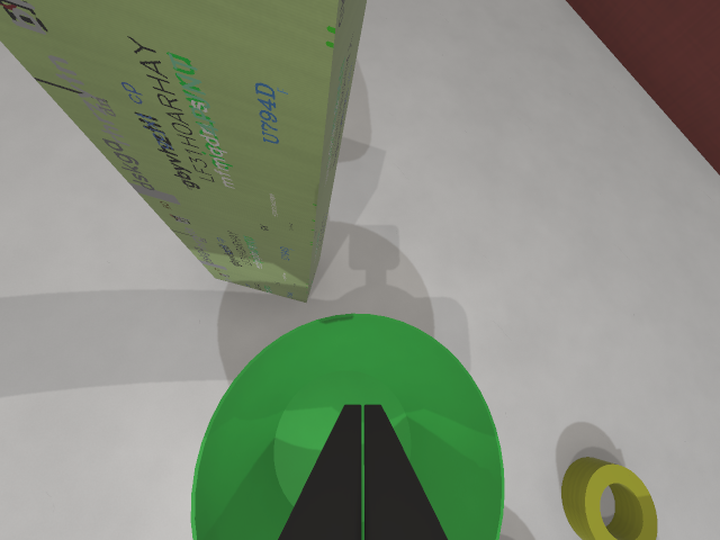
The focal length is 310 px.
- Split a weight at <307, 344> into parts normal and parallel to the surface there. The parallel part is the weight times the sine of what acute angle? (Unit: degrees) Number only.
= 65
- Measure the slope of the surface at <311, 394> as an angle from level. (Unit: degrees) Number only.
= 0
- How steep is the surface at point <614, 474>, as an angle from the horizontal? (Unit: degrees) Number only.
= 0
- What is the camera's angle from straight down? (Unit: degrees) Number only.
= 21
